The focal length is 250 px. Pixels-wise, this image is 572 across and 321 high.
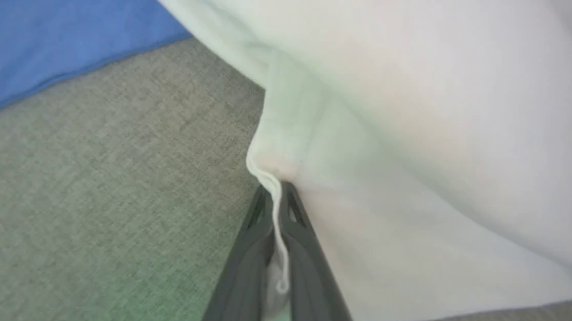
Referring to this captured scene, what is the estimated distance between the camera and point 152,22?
0.109 meters

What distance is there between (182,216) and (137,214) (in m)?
0.017

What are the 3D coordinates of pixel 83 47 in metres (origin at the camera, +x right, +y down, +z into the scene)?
(-0.090, -0.050, 0.106)

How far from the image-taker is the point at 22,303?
0.084 meters

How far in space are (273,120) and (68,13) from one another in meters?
0.112

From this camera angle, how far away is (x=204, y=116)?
0.101 m

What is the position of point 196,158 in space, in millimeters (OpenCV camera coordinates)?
(-35, 0, 97)

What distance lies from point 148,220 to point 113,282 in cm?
2.4

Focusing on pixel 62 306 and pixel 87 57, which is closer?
pixel 62 306

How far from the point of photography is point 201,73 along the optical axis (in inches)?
4.15

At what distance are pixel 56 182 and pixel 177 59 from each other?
0.222 ft

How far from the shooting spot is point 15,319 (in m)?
0.083

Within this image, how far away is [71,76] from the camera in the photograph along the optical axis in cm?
10.4

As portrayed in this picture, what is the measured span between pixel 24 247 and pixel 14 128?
5.0 cm

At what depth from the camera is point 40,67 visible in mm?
104

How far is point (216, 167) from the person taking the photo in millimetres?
96

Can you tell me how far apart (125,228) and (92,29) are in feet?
0.299

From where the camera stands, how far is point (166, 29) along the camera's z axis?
10.7cm

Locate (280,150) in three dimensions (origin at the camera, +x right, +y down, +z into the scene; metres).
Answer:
(-0.002, -0.004, 0.096)
